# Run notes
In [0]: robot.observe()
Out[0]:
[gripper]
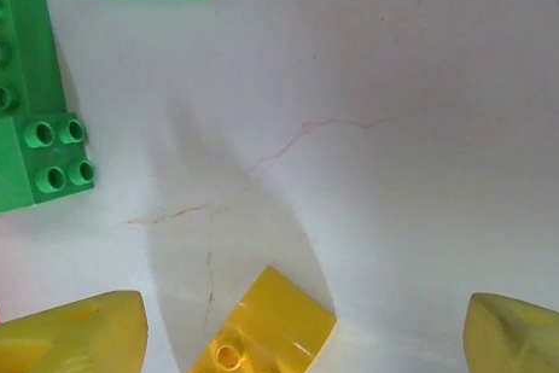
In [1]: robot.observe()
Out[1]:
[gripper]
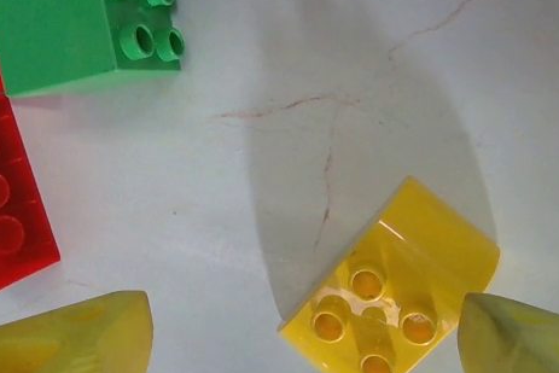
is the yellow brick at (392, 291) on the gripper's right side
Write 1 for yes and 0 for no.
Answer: 1
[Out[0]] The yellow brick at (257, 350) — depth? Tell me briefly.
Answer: Somewhere near 158 millimetres.
